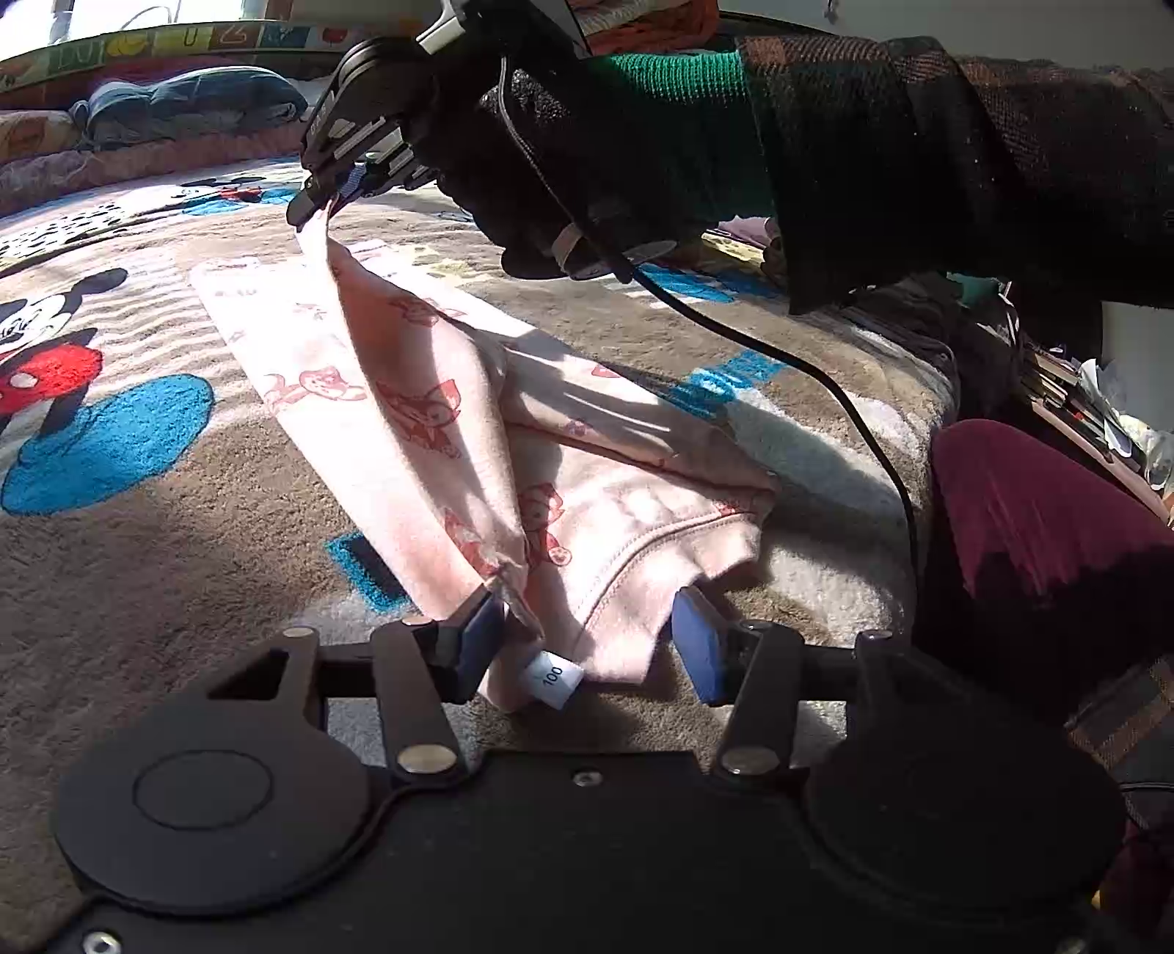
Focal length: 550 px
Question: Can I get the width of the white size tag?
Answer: 1.4 cm

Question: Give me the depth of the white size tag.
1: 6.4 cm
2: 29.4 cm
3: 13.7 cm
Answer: 3

